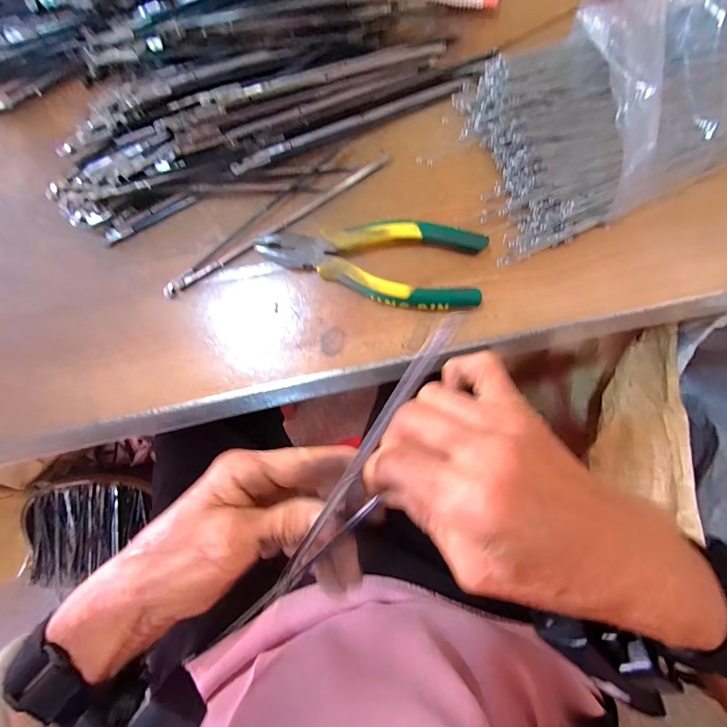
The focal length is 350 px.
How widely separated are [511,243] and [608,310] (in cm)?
8.7

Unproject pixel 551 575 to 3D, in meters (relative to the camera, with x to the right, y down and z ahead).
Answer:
(0.076, 0.086, 0.143)

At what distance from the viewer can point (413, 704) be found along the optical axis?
0.213 meters

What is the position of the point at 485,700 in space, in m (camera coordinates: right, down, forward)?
(0.078, 0.215, 0.226)

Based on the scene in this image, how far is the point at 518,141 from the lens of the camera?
24.7 cm

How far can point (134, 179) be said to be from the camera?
0.792 feet

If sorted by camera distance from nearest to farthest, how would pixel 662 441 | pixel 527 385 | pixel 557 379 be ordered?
pixel 662 441, pixel 557 379, pixel 527 385

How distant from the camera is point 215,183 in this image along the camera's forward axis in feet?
0.840

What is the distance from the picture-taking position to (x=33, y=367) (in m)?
0.263

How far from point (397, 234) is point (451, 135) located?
0.086m

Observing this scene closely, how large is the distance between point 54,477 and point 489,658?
98.3 cm

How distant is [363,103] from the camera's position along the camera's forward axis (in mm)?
254

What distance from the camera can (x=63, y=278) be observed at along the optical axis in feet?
0.851

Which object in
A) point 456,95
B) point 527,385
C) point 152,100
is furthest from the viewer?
point 527,385

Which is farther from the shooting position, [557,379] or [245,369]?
[557,379]

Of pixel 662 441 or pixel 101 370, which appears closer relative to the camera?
pixel 101 370

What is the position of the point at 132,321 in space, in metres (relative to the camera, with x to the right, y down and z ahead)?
(-0.172, -0.031, 0.262)

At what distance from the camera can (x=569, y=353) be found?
487 mm

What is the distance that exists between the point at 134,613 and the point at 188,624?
0.182m

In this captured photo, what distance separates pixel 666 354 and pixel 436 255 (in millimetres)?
240

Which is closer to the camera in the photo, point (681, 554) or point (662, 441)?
point (681, 554)

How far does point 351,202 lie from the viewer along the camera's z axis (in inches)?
10.33

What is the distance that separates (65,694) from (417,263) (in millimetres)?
306
